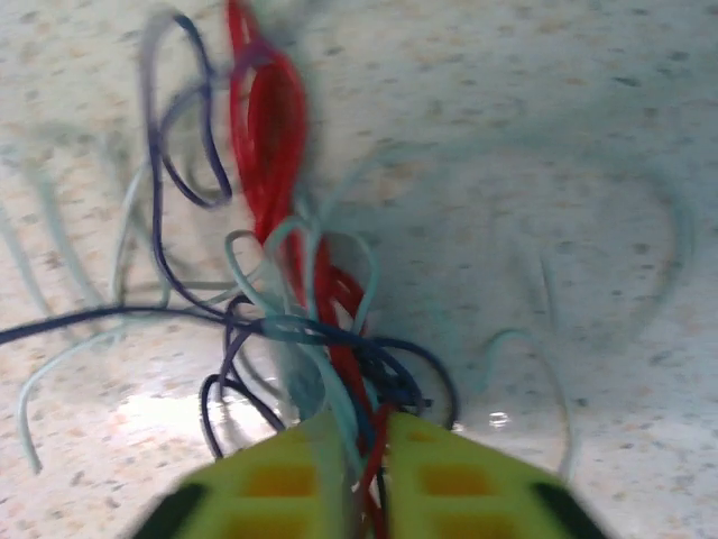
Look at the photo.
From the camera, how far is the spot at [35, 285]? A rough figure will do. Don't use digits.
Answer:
eleven centimetres
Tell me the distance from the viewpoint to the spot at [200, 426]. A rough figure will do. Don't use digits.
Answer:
twelve centimetres
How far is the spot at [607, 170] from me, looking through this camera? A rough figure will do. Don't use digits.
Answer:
ten centimetres
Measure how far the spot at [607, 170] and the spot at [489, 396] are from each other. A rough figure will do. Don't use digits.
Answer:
six centimetres
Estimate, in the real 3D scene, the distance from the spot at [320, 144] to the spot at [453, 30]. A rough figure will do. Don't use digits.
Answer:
four centimetres
